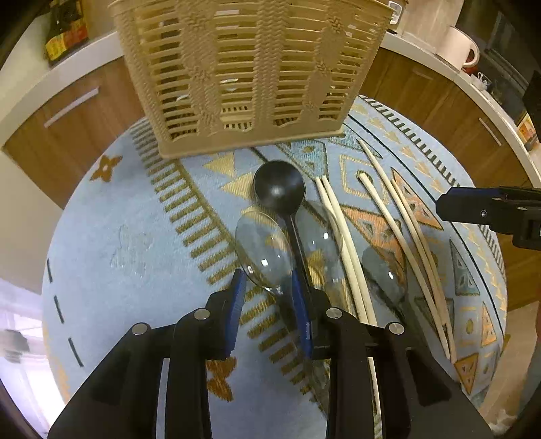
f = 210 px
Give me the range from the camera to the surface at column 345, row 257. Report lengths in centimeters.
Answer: 13.9 cm.
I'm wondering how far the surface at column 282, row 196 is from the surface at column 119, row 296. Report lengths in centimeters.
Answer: 13.8 cm.
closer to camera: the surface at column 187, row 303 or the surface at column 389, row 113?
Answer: The surface at column 187, row 303.
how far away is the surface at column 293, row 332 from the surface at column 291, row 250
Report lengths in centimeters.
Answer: 5.5 cm.
